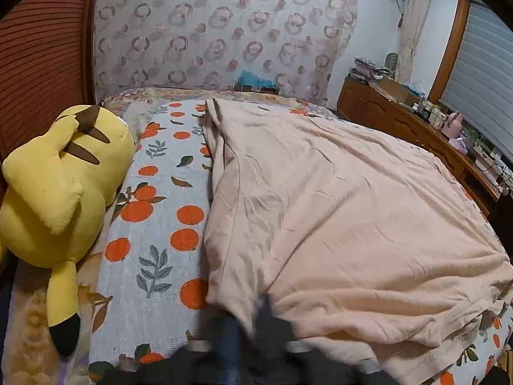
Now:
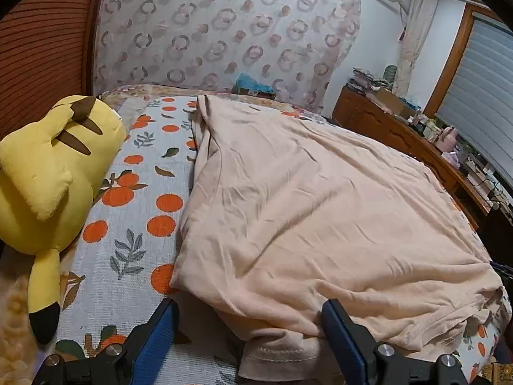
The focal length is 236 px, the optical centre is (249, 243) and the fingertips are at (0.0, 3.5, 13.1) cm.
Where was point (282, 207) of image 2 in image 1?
[303, 213]
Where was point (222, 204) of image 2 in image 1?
[246, 215]
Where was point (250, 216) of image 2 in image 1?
[273, 227]
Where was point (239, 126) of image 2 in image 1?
[251, 129]
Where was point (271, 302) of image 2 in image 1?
[301, 312]
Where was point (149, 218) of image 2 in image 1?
[172, 233]
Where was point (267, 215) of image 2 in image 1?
[289, 224]
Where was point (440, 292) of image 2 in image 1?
[457, 287]
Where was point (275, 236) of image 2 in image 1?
[297, 245]
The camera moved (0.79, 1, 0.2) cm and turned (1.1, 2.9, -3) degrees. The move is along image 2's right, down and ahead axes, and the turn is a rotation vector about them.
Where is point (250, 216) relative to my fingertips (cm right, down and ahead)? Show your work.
Same point in image 1: (273, 227)
Lens distortion: small
Corrected for the turn = (273, 227) rotated by (-1.1, -2.9, 3) degrees = (262, 233)
Shift in y = 233 - 216 = 17 px
Pixels from centre = 233 - 243 = -10 px
Depth = (focal length * move down - pixels from centre * move ahead) / shift = (236 * 1 - (-10) * 0.2) / 17 = (236 - (-2)) / 17 = 238 / 17 = 14.0 cm
Right of the camera = (x - centre x) * depth / focal length = (250 - 249) * 14.0 / 236 = 0.1 cm
Down from the camera = (y - centre y) * depth / focal length = (216 - 243) * 14.0 / 236 = -1.6 cm
From the fingertips = (right, down, depth) - fingertips = (0.1, -1.6, 14.0) - (0.0, 3.5, 13.1) = (0.1, -5.1, 0.9) cm
Would closing now pinch that exact spot? no
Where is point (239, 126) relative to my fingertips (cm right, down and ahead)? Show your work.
Same point in image 1: (251, 129)
Lens distortion: too large to triangulate
Depth by eye ~ 24.2 cm
Right of the camera ~ -1.2 cm
Down from the camera ~ -13.2 cm
From the fingertips = (right, down, depth) - fingertips = (-1.2, -13.2, 24.2) - (0.0, 3.5, 13.1) = (-1.2, -16.7, 11.1) cm
Would closing now pinch that exact spot? no
